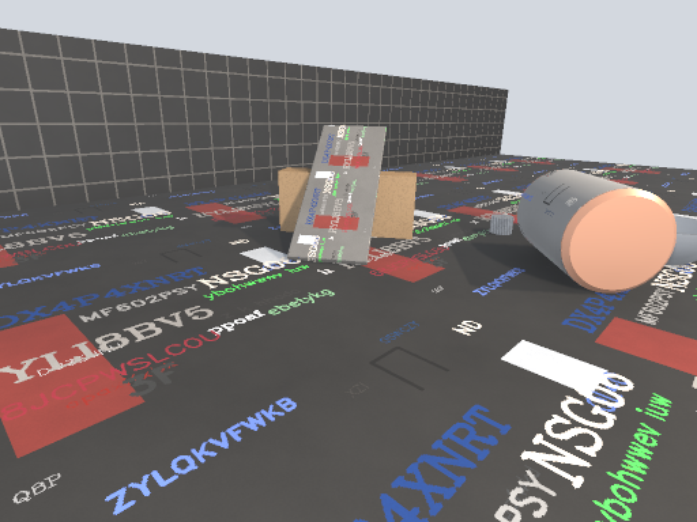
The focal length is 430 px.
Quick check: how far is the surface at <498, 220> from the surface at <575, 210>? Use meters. 0.154
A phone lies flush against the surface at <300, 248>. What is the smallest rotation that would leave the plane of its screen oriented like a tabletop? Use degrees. 35
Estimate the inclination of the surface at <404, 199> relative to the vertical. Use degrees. 0
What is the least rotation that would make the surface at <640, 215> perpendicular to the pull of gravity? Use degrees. 90
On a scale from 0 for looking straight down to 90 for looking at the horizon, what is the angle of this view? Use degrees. 71
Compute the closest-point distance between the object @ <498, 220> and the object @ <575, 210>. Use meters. 0.043
